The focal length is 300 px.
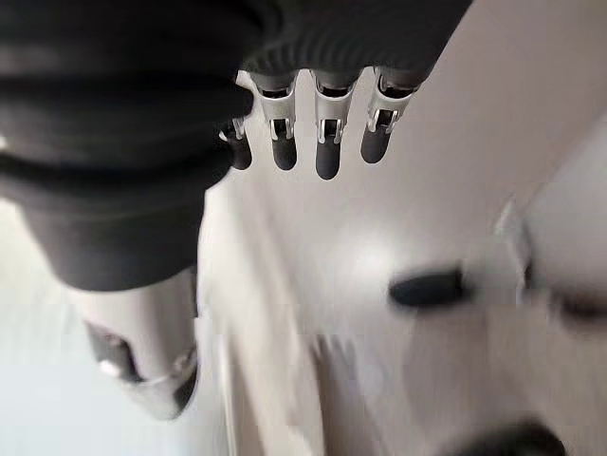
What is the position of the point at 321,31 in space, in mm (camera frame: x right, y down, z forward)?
(7, -45, 65)

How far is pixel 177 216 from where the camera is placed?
6.9 cm

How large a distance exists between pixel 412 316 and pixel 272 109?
1.518 ft

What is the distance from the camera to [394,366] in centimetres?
49.3

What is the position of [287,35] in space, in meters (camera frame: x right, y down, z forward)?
(0.000, -0.044, 0.064)

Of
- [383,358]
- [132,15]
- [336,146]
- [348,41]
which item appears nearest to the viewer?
[132,15]

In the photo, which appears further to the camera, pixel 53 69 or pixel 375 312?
pixel 375 312

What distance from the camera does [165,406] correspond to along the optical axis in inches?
4.30

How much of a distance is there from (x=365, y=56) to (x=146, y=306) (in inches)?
3.50

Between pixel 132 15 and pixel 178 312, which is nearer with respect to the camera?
pixel 132 15

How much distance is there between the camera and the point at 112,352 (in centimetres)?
9.2

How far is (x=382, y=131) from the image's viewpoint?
0.15m

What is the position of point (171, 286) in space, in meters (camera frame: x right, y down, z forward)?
(-0.034, 0.013, 0.087)

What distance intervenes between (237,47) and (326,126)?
11.1cm

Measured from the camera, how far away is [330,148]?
0.565 feet

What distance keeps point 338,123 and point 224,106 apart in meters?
0.11

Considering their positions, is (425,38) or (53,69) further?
(425,38)

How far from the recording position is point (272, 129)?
6.47 inches

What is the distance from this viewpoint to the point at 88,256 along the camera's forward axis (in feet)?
0.21

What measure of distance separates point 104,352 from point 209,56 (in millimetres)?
88

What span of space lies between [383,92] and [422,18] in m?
0.05

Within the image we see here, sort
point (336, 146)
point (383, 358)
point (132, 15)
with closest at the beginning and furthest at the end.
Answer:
1. point (132, 15)
2. point (336, 146)
3. point (383, 358)

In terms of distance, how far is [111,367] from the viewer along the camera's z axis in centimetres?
9.6
